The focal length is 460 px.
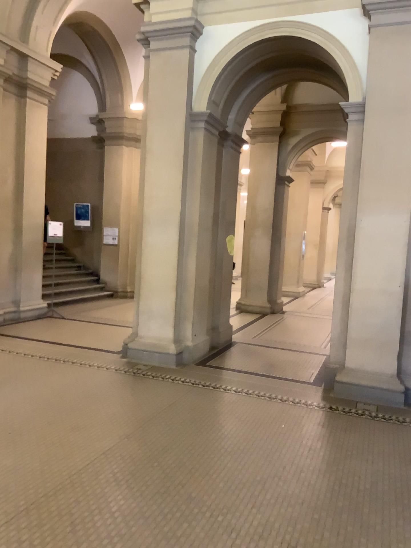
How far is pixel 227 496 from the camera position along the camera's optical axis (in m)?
2.89

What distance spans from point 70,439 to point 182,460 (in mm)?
906

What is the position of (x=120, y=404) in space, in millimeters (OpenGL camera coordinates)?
(-794, -1279, -4297)

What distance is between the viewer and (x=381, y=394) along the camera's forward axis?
4.64 meters

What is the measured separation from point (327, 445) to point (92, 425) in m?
1.93

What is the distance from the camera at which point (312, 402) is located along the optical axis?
15.1 feet

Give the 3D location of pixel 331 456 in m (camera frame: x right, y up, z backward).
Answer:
(0.97, -1.44, -3.52)

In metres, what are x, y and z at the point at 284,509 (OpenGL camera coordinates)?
(0.49, -1.47, -2.79)

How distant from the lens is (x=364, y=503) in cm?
291

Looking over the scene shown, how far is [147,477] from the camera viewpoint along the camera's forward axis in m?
3.05

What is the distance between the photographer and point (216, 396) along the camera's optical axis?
15.2 ft

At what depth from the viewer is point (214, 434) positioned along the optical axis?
3.77m

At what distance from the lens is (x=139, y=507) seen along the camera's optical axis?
8.90ft

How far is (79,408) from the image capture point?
4.15 metres
